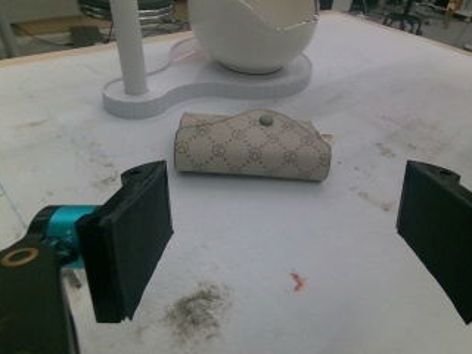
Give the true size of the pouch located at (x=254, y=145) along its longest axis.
It measures roughly 107 millimeters.

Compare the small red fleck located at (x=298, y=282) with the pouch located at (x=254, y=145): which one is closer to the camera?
The small red fleck is closer to the camera.

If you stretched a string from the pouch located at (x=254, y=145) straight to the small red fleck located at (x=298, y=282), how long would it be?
About 95 millimeters, straight-line.

